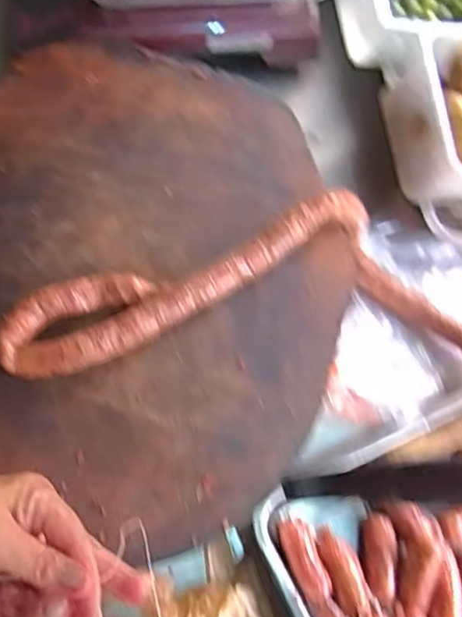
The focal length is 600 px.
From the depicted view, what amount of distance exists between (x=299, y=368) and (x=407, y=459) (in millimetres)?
168

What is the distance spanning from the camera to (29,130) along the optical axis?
0.534 m

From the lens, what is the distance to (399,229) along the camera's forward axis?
68.6cm

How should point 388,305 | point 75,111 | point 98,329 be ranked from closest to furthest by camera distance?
point 98,329 → point 75,111 → point 388,305

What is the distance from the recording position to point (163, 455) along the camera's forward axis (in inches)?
19.31

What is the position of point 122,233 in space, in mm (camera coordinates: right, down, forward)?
(-99, -66, 526)

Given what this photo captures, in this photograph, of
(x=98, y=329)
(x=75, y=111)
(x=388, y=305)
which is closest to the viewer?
(x=98, y=329)

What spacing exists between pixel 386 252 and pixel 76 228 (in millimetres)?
343

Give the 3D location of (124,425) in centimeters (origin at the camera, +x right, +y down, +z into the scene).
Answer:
(-9.1, 9.7, 49.1)

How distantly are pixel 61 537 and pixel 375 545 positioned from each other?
350 mm

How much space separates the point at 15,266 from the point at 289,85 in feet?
1.312

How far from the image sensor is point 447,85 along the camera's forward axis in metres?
0.610

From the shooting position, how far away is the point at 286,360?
20.77 inches

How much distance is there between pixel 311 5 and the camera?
2.069ft

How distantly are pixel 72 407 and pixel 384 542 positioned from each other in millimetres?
316

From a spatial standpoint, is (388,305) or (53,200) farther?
(388,305)

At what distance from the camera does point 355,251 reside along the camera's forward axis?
638 mm

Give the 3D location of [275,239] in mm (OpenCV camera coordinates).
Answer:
(34, -59, 532)

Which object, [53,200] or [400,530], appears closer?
[53,200]

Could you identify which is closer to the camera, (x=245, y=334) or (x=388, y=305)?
(x=245, y=334)

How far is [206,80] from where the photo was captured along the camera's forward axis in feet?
1.899

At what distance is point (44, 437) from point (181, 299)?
0.526 ft

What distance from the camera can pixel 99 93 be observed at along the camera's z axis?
0.550m
